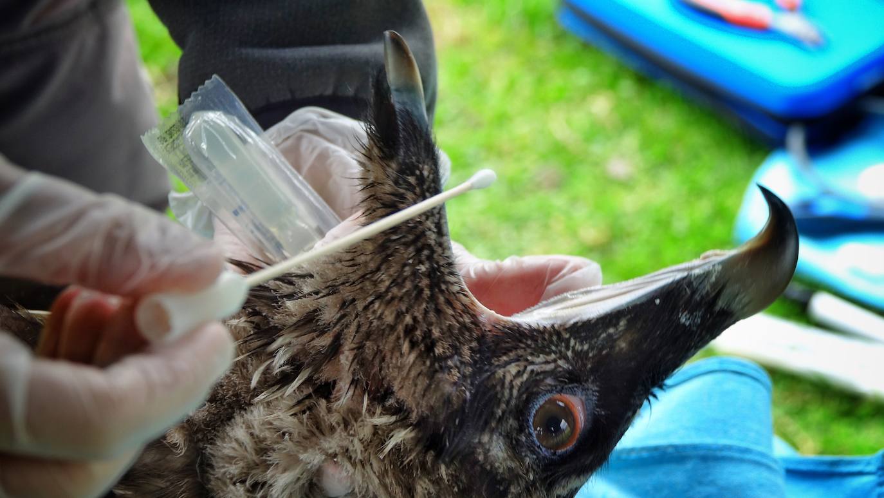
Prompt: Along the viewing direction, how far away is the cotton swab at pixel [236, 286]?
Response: 0.311 meters

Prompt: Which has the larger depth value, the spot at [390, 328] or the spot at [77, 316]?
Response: the spot at [390, 328]

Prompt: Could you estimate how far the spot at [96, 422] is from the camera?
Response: 0.285 meters

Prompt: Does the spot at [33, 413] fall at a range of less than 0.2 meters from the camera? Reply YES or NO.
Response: NO

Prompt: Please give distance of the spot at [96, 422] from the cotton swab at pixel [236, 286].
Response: 0.056 meters

